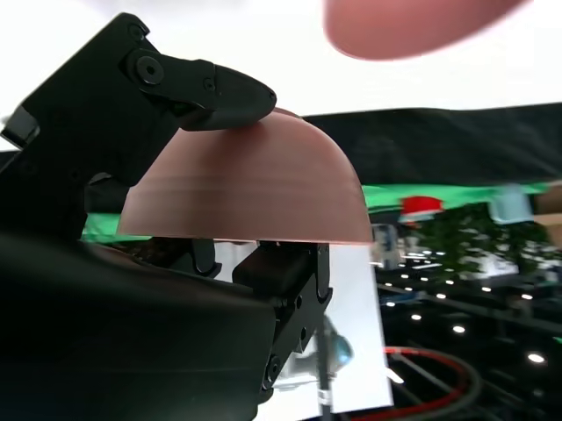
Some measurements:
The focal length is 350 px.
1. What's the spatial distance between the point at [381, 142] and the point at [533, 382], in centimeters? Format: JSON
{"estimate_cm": 421.0}
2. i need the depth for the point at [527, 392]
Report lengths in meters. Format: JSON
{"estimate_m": 3.494}
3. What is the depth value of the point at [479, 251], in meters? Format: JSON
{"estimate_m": 3.540}
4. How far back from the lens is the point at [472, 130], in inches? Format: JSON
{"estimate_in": 30.0}
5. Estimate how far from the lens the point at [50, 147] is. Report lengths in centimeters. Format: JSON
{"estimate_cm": 6.4}
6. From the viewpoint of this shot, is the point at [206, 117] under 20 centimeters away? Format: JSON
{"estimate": true}
